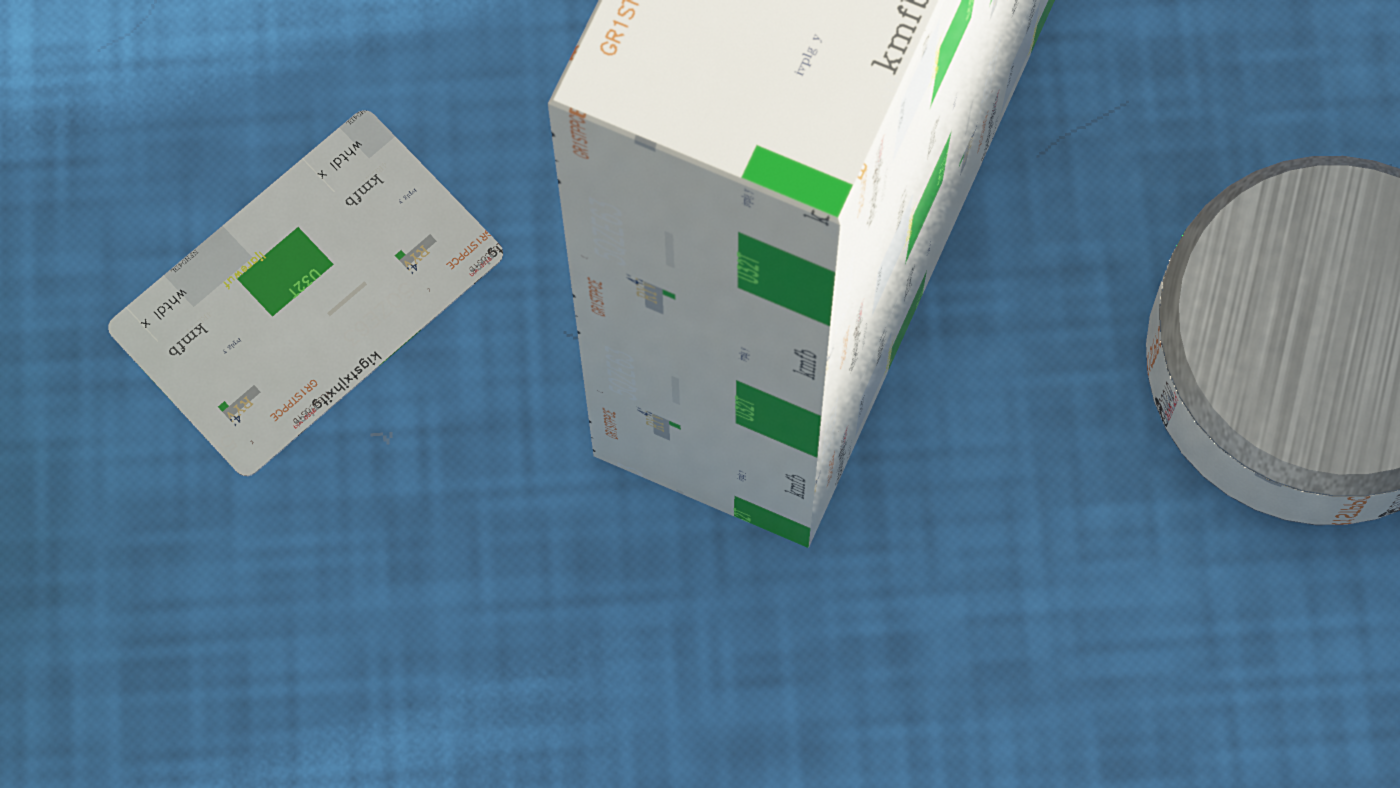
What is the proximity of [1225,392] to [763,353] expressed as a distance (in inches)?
5.97

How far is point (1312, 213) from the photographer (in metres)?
0.802

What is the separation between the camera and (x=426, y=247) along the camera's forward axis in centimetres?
83.7

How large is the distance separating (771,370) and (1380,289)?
0.180 m

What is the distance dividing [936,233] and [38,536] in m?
0.229

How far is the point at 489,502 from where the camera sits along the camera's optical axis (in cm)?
81.8

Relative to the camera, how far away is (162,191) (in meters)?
0.843

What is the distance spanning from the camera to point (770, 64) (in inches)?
23.79

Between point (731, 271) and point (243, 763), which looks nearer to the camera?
point (731, 271)

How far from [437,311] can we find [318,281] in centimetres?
3.1

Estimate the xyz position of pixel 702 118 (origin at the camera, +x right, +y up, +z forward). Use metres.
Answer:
(0.000, 0.049, 0.601)

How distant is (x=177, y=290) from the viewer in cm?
83.4

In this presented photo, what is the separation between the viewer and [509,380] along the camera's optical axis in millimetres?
827

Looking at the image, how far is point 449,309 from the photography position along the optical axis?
833mm

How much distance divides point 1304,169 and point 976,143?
0.259ft

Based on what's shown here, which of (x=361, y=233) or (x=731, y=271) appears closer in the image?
(x=731, y=271)

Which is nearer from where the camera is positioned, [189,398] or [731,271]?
[731,271]

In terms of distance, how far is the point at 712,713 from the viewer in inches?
31.60

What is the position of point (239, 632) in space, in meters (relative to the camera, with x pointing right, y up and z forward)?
(-0.111, -0.057, 0.809)

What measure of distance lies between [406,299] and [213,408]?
0.178ft

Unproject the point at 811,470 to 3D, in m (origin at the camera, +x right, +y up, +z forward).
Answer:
(0.025, -0.017, 0.749)
